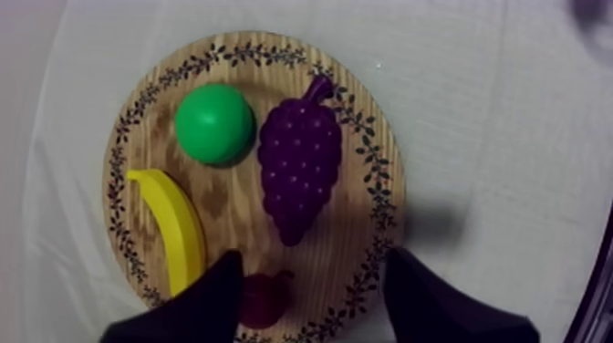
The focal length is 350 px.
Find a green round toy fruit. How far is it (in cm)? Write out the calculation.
Pixel: (213, 118)
Edges: (201, 86), (226, 162)
Apparent size = √((226 − 201)² + (162 − 86)²) = 80 px
Actual size ≈ 7.0 cm
Depth = focal length × actual size / apparent size = 350 × 7.0 / 80 = 30.6 cm
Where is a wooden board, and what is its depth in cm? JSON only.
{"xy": [266, 63], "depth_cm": 32.4}
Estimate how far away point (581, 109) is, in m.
0.255
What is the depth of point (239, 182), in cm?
33.7
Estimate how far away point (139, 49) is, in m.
0.370
